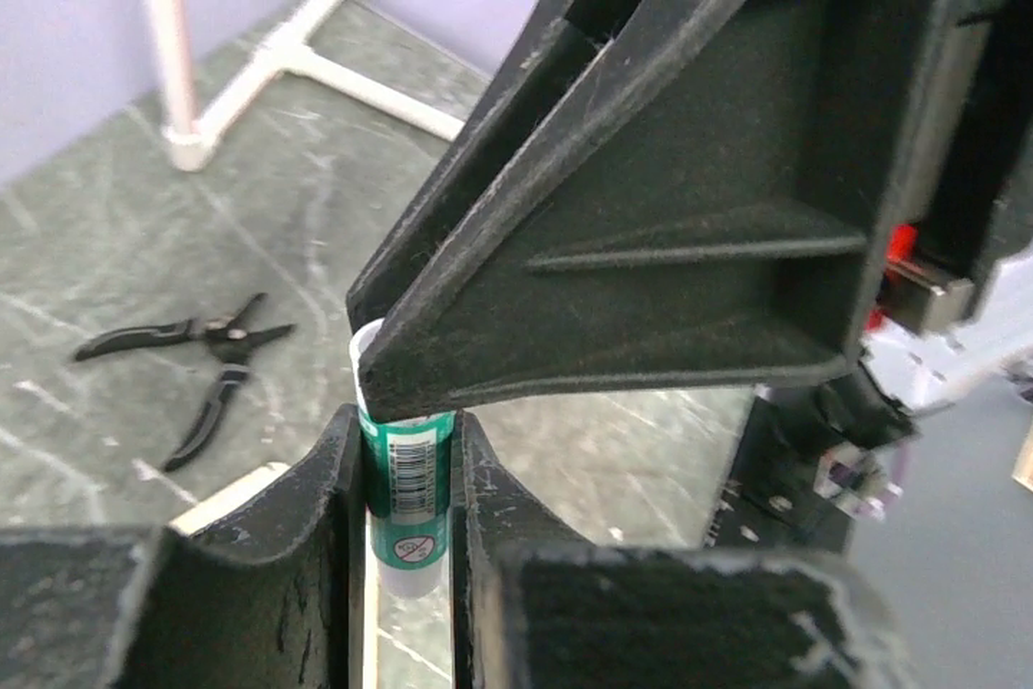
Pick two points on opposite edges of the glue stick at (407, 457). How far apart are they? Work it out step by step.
Real size: about 1.5 cm
Edge pixels: (364, 462), (447, 453)
Apparent size = sqrt((447 - 364)^2 + (462 - 453)^2) = 83 px
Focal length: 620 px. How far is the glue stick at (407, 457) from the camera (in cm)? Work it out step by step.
Distance = focal length * real size / apparent size = 620 * 1.5 / 83 = 11.2 cm
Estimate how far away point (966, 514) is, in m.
0.62
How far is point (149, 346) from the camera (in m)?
0.52
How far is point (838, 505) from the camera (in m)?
0.59
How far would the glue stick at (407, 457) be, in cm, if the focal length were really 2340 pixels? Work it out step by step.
Distance = focal length * real size / apparent size = 2340 * 1.5 / 83 = 42.3 cm
